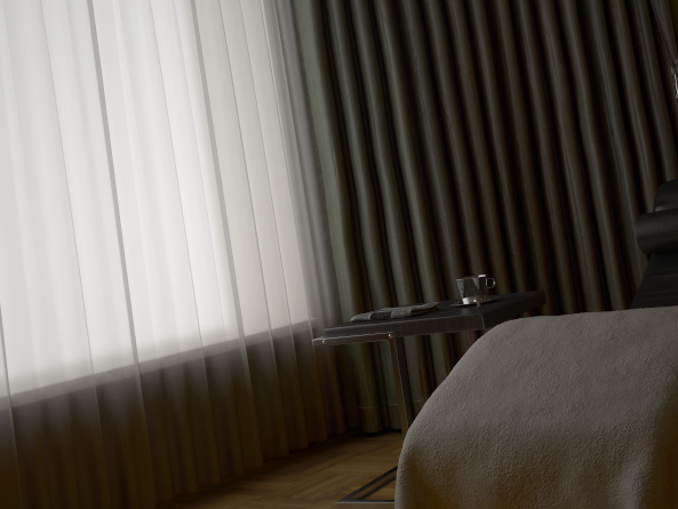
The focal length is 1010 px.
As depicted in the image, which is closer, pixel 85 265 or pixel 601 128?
pixel 85 265

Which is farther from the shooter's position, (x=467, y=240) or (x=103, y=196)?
(x=467, y=240)

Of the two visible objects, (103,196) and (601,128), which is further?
(601,128)

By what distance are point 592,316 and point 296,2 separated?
6.93 ft

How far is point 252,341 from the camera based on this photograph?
12.0 feet

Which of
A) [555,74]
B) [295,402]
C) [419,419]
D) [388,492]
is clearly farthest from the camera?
[555,74]

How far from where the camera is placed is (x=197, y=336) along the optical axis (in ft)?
11.2

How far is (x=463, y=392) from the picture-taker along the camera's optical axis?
7.33ft

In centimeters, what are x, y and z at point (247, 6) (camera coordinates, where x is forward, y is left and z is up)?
(381, 35, 95)

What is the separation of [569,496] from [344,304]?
2.11 m

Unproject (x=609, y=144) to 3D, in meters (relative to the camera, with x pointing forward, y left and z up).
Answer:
(4.06, -1.10, 0.44)

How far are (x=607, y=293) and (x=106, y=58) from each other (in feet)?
7.15

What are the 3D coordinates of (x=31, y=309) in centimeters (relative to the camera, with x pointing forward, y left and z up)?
(300, 90, -16)

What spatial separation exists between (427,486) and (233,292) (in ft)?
5.11

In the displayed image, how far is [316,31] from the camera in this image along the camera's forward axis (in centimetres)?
389

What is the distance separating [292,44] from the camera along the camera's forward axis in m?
3.96

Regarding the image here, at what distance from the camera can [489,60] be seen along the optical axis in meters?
3.98

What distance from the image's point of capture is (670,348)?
2.06m

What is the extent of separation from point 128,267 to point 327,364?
97cm

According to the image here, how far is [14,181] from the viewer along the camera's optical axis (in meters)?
2.98

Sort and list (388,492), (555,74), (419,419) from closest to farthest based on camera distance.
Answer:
(419,419) < (388,492) < (555,74)

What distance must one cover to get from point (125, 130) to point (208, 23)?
0.60 meters

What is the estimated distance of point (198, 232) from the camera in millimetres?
3499
